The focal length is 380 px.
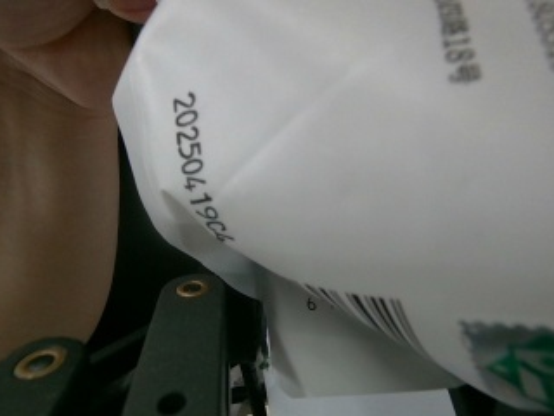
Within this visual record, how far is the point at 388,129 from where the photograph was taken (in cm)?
5.0

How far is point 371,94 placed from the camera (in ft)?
0.168

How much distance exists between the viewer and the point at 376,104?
0.051m

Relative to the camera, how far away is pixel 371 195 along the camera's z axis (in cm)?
5.2
